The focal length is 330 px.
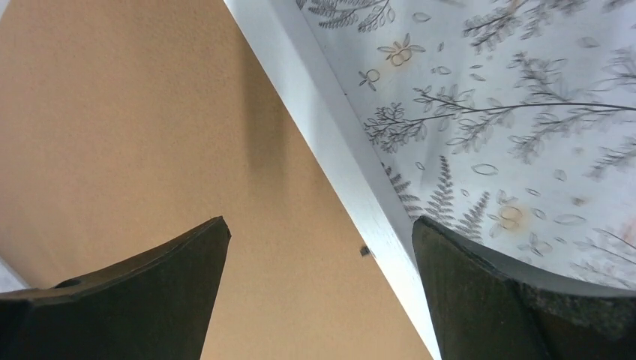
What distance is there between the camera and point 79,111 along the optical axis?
20.1 cm

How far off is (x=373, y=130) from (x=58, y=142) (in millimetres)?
217

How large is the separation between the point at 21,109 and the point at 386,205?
0.833 ft

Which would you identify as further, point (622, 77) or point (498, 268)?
point (622, 77)

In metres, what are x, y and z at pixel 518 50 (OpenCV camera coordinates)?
(0.078, -0.053, 0.127)

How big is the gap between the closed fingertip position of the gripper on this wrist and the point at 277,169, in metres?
0.04

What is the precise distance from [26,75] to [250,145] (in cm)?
16.2

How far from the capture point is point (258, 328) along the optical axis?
24.5cm

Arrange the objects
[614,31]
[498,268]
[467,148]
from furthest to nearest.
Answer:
[467,148], [614,31], [498,268]

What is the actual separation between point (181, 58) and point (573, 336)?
18.2 cm

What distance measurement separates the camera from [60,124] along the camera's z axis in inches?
8.40

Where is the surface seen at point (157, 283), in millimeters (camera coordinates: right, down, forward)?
(-44, 27, 86)

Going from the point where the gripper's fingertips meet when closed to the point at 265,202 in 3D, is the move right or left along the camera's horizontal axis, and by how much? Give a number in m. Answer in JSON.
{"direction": "left", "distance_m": 0.031}

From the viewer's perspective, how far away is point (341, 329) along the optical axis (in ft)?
0.70

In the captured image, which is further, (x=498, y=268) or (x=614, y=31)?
(x=614, y=31)

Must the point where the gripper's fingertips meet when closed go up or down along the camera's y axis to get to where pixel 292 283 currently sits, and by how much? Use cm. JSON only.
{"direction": "down", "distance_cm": 4.6}

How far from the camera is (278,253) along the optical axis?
203 mm

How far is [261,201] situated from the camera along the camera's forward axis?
7.46 inches

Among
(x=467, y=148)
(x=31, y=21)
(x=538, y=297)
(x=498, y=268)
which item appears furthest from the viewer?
(x=31, y=21)

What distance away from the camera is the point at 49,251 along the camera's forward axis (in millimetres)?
303

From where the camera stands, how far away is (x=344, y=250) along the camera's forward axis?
18.6cm

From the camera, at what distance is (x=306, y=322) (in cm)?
22.2

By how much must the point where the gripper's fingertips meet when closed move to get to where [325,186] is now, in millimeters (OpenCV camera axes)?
(3, -17, 23)

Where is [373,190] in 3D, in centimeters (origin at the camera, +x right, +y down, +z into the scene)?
(2.5, 0.3, 15.5)

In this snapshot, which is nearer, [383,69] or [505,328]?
[505,328]

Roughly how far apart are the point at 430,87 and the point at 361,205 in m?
0.06
